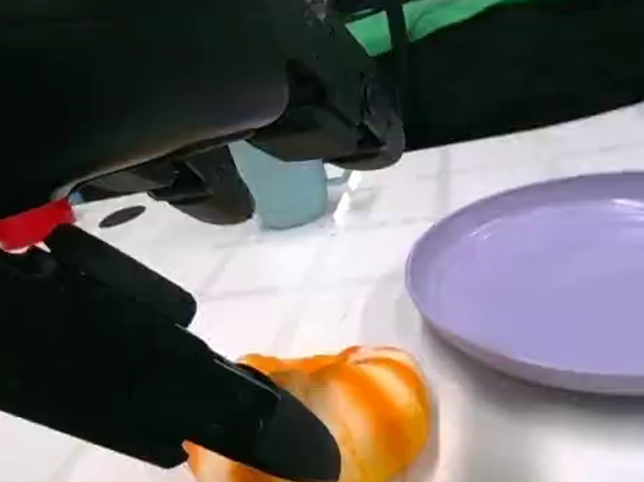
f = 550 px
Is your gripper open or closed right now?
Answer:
It's open.
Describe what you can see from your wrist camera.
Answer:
Black gripper fingers reach in from the left over a white surface with faint grid lines, with an orange and white rounded object near the lower fingertip. A purple plate sits on the right, and a pale blue-green mug stands further back. There is also something red at the left edge and something green at the top.
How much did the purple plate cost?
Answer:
I can't tell from the photo.
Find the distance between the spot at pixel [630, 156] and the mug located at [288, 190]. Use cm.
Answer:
27.6 cm
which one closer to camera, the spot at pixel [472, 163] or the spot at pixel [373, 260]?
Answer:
the spot at pixel [373, 260]
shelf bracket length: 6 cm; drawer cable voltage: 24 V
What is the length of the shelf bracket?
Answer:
6 cm
